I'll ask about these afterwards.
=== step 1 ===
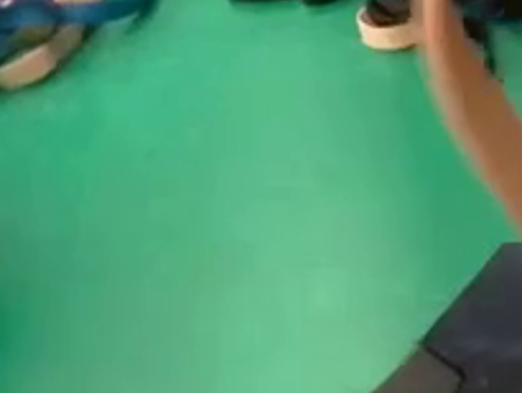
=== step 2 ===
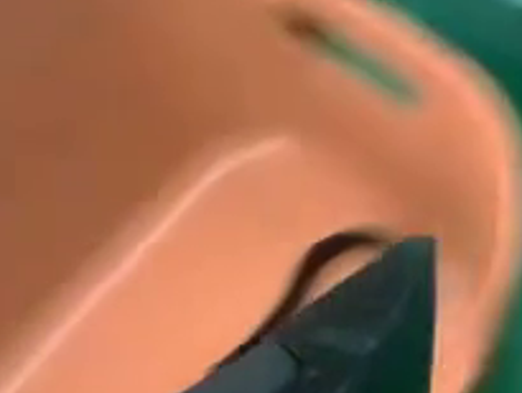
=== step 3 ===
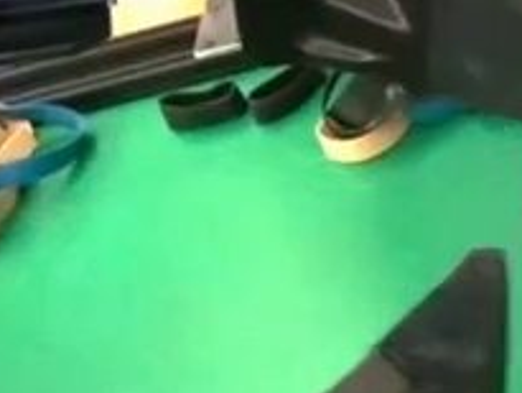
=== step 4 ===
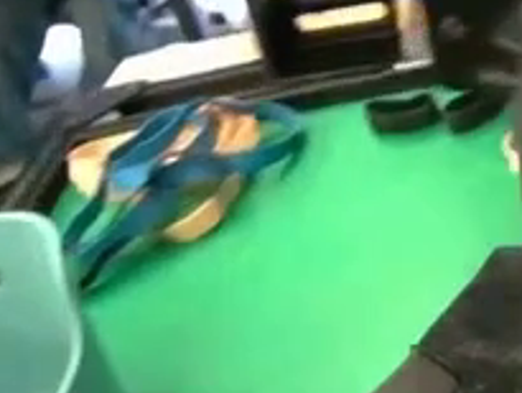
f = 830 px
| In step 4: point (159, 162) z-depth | 61.7 cm |
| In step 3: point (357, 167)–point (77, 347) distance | 16.8 cm |
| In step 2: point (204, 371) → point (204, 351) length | 0.8 cm |
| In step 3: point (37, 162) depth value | 55.5 cm |
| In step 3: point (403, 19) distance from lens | 11.8 cm |
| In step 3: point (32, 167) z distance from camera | 55.3 cm |
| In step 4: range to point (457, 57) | 17.0 cm |
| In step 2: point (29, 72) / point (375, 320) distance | 24.1 cm |
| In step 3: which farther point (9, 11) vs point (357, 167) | Point (357, 167) |
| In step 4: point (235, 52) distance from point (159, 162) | 19.8 cm |
